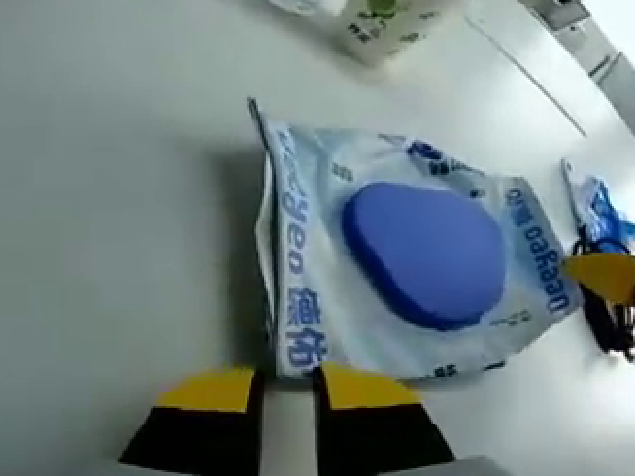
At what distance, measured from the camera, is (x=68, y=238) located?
0.390 feet

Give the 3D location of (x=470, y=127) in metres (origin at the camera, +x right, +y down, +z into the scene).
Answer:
(0.124, -0.085, 0.303)

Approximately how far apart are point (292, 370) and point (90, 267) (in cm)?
7.5

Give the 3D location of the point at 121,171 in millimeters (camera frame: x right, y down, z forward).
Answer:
(-73, -23, 139)

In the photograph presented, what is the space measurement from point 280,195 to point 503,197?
159 mm

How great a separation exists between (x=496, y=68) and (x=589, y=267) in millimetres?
322

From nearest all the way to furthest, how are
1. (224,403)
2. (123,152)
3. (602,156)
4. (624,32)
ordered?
(224,403) < (123,152) < (602,156) < (624,32)

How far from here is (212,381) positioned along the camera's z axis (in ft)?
0.318

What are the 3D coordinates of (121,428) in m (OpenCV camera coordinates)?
(-0.058, 0.060, 0.105)

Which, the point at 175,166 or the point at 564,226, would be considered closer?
the point at 175,166

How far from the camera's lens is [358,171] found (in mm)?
189

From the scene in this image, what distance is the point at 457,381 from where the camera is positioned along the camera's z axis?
0.181 m

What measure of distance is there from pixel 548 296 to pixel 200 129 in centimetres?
20.9

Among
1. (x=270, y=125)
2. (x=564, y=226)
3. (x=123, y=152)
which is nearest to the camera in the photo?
(x=123, y=152)

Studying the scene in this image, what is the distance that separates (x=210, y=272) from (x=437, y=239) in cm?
10.6

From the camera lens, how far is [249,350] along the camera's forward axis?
0.138 meters

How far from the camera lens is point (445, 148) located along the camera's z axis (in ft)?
0.866

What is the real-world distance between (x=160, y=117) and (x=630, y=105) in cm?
204.0

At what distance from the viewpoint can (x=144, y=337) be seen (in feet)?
0.396

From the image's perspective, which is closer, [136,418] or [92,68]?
[136,418]

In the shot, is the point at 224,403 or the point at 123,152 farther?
the point at 123,152

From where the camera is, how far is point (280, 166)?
6.29 inches

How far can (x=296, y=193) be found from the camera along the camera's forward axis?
163 mm
